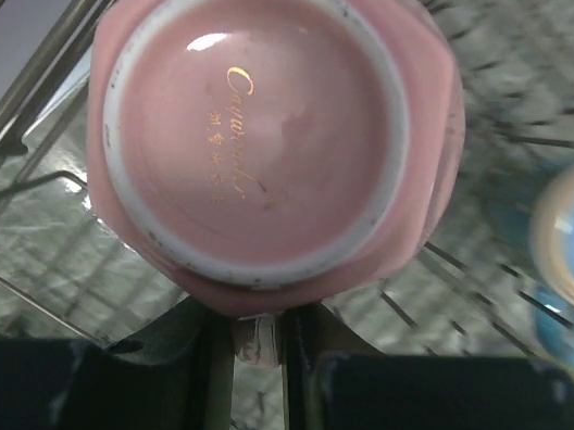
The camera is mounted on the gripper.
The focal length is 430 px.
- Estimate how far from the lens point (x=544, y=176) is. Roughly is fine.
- ~0.24 m.
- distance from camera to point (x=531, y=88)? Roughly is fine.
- ~0.33 m.
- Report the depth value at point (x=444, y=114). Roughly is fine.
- ~0.08 m.
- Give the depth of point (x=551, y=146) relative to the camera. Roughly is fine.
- ~0.35 m.
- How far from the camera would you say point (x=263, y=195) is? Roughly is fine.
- ~0.09 m.
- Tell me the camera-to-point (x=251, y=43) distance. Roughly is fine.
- ~0.08 m.
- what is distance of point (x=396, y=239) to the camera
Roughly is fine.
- ~0.09 m.
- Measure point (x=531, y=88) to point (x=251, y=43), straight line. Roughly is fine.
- ~0.33 m.
